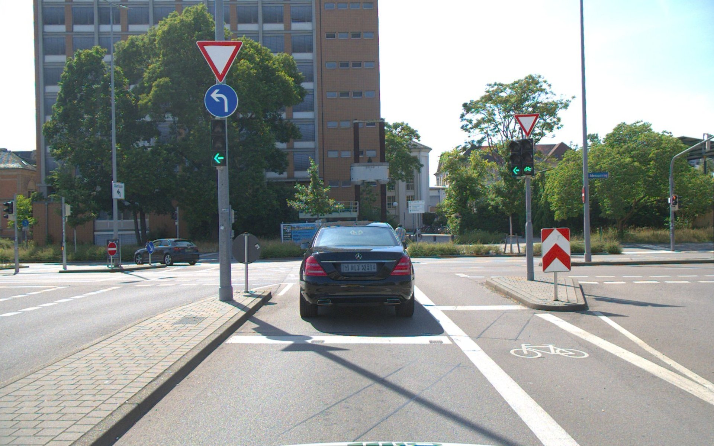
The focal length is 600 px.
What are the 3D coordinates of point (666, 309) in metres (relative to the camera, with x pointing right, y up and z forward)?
(5.23, -1.48, 10.35)

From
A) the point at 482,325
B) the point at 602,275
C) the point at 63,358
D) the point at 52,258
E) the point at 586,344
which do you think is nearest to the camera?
the point at 63,358

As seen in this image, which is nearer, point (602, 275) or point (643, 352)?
point (643, 352)

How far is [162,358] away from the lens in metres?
6.30

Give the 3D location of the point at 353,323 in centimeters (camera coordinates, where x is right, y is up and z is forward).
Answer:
(-14, -149, 897)

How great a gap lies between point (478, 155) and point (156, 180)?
43578mm

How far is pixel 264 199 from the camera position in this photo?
166 feet

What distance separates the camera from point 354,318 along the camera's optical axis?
9.53 metres

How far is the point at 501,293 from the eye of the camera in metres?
12.5

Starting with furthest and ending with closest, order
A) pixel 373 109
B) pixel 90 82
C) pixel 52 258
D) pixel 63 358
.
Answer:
pixel 373 109, pixel 90 82, pixel 52 258, pixel 63 358

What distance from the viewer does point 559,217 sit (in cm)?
4377

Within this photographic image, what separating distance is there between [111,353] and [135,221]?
50201 millimetres

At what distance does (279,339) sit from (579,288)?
7.07 meters

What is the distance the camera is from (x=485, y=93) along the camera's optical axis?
64397 millimetres

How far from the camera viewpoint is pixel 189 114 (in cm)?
4808

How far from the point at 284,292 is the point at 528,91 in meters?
56.5

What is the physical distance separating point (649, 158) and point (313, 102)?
152ft

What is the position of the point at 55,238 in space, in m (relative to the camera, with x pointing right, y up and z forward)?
(-32.39, -1.97, 63.32)

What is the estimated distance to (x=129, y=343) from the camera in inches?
274

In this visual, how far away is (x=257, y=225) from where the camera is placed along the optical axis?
56.2 meters

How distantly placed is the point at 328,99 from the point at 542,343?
7139 cm

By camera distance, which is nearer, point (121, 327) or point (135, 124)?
point (121, 327)

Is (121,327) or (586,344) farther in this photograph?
(121,327)
